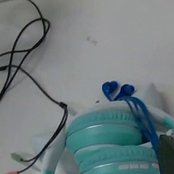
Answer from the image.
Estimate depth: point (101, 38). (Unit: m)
About 0.52 m from the camera.
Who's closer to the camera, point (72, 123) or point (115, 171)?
Point (115, 171) is closer.
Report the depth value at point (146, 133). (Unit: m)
0.37 m or so.
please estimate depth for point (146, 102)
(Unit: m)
0.39 m or so.
